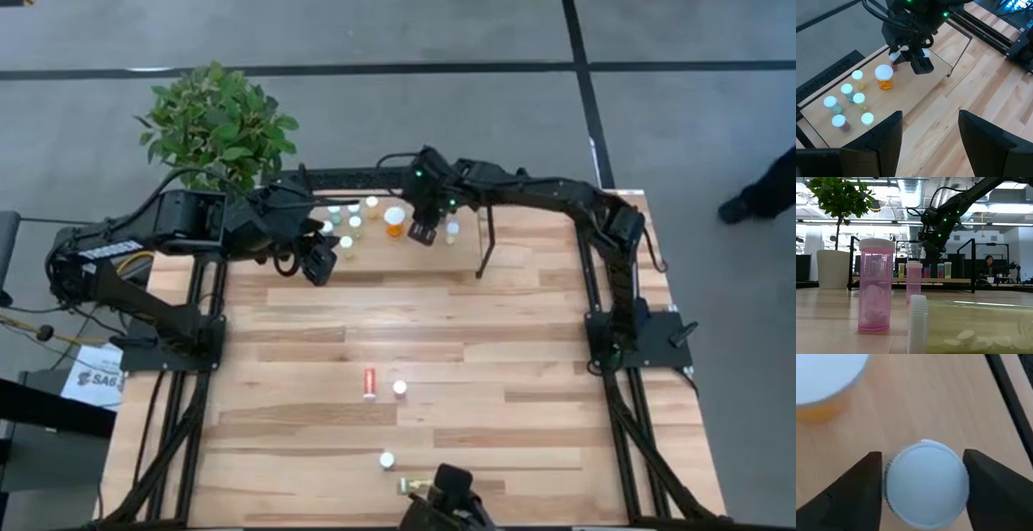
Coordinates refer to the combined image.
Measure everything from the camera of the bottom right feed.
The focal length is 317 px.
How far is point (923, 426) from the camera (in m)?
0.161
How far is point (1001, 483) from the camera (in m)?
0.078
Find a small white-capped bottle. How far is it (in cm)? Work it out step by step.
Position in the image: (926, 484)
Opposite edges: (896, 454), (957, 515)
Apparent span = √((957 − 896)² + (515 − 454)²) = 86 px
True span ≈ 2.6 cm
Depth = focal length × true span ÷ apparent span = 317 × 2.6 ÷ 86 = 9.6 cm
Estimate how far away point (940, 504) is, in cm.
9.6
